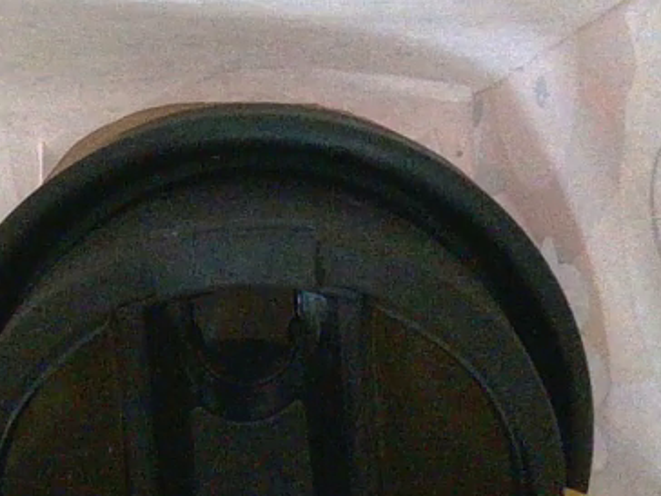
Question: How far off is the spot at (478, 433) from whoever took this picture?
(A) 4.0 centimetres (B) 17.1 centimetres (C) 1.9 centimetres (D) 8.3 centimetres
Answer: D

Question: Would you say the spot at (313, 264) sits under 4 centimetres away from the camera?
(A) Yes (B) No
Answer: B

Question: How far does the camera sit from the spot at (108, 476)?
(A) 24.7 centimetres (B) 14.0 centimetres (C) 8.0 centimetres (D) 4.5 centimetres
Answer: C

